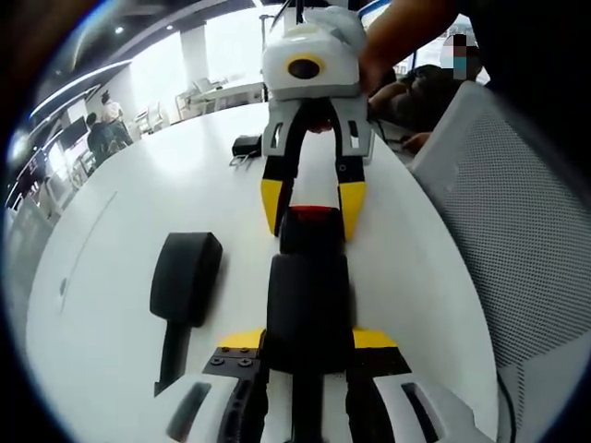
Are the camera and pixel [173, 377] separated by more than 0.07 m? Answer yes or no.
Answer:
Yes
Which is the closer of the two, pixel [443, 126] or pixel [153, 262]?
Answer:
Pixel [153, 262]
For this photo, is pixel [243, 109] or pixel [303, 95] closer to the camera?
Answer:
Pixel [303, 95]
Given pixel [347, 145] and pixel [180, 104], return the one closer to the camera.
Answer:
Pixel [347, 145]
